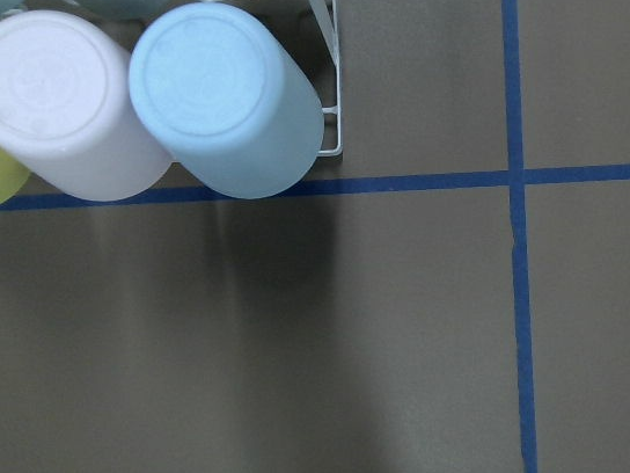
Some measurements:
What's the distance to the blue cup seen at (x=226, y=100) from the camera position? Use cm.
19.2 centimeters
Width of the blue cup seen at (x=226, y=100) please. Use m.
0.057 meters
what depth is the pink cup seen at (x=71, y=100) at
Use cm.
19.8 centimeters
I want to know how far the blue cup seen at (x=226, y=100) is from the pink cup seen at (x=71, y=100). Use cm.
6.0 centimeters
